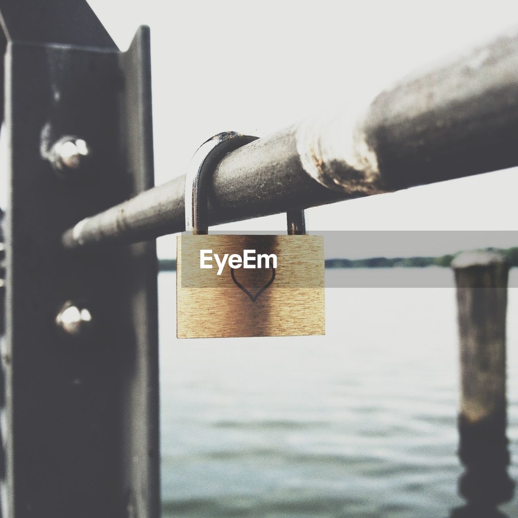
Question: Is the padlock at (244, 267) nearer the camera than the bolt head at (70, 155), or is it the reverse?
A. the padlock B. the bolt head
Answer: A

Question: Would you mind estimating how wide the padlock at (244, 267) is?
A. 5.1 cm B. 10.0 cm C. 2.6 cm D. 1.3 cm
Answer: A

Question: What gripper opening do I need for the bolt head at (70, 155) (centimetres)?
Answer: 1.7 cm

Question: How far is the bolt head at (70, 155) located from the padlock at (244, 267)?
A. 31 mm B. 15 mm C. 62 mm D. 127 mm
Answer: D

